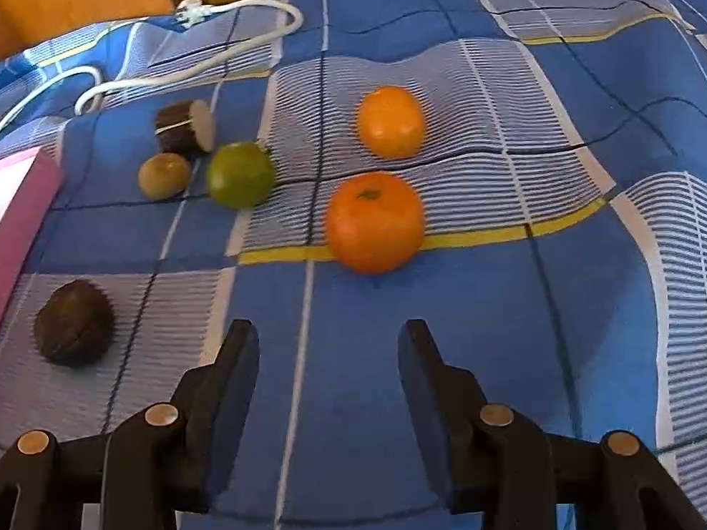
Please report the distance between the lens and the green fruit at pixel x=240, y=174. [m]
0.20 m
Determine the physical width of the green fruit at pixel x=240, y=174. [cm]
3 cm
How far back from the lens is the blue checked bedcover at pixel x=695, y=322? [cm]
12 cm
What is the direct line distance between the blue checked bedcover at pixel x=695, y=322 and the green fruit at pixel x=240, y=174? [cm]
21 cm
